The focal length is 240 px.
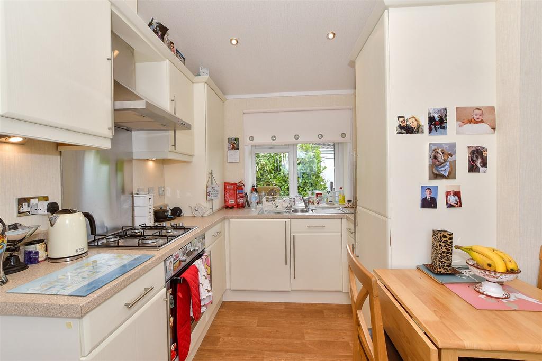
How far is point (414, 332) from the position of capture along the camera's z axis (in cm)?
83

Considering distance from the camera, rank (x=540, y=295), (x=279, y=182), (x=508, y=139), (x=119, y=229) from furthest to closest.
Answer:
1. (x=279, y=182)
2. (x=119, y=229)
3. (x=508, y=139)
4. (x=540, y=295)

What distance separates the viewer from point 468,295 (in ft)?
3.29

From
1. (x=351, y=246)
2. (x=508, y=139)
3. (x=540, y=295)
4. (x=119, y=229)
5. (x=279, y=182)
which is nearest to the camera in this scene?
(x=540, y=295)

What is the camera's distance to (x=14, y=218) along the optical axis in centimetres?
114

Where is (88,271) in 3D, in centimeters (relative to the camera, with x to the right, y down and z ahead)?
(-77, 38, 101)

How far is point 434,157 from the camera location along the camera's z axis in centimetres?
134

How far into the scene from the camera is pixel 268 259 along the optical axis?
2.48 metres

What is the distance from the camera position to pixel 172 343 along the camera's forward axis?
4.54 feet

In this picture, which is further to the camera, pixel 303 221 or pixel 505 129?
pixel 303 221

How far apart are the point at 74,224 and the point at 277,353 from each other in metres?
1.60

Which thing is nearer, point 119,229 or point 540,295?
point 540,295

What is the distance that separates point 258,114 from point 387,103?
1.95 metres

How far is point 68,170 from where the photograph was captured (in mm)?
1422

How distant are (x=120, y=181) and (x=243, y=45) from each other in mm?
1592

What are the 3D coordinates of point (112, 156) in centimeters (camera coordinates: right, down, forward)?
(-117, -18, 177)

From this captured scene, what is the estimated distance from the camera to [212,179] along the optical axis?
8.55 feet

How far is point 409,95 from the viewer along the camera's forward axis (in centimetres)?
134

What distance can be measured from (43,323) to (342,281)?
229cm

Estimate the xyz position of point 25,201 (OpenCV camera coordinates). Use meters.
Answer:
(-1.21, 0.10, 1.19)

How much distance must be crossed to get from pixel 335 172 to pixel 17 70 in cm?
297

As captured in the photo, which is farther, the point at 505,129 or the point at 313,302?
the point at 313,302

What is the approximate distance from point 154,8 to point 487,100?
227 cm
